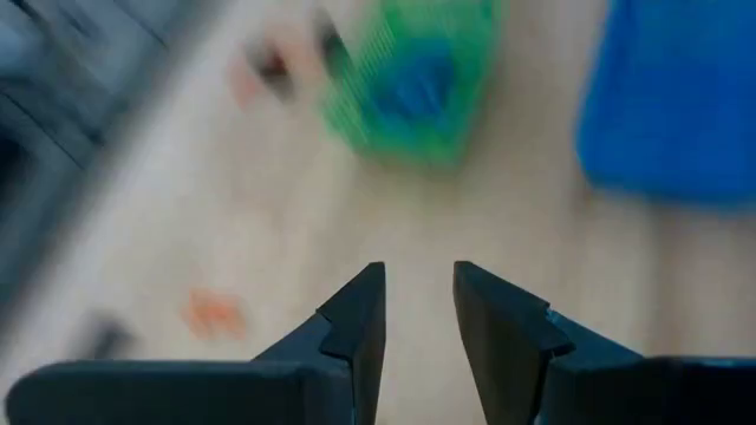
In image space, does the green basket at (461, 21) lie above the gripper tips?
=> yes
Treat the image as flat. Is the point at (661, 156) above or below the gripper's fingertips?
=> above
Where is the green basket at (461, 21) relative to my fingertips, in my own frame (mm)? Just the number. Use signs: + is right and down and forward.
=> [+59, -102, +276]
